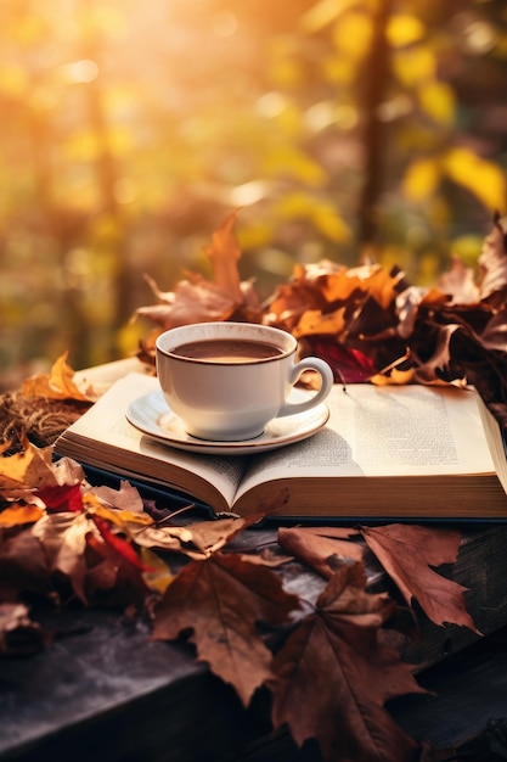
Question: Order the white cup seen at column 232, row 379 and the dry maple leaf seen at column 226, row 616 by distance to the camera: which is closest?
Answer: the dry maple leaf

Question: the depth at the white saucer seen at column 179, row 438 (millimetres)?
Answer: 895 mm

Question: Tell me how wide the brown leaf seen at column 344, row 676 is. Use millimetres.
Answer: 107 mm

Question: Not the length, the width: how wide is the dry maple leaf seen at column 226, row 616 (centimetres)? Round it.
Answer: 8 cm

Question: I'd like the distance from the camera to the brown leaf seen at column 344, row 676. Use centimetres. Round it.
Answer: 76 cm

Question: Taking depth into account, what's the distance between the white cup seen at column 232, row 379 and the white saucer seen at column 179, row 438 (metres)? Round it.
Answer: 0.05 m

